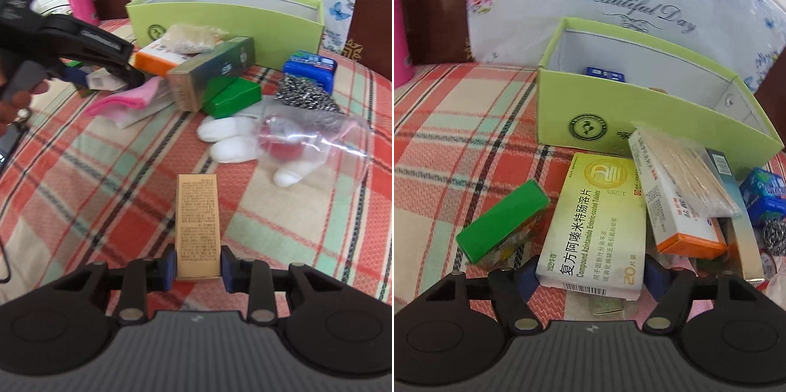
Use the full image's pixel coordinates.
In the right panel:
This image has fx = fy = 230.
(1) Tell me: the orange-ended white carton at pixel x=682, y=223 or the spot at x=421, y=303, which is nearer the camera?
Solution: the spot at x=421, y=303
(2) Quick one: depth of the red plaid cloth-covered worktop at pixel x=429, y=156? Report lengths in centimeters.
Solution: 19 centimeters
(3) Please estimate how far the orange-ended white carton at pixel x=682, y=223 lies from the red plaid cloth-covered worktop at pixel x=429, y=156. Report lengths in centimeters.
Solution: 24 centimeters
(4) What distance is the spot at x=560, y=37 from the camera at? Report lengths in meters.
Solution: 0.21 meters
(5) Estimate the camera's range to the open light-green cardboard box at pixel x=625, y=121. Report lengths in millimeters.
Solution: 188 millimeters
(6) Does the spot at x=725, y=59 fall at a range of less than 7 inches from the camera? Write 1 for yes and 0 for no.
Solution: 0
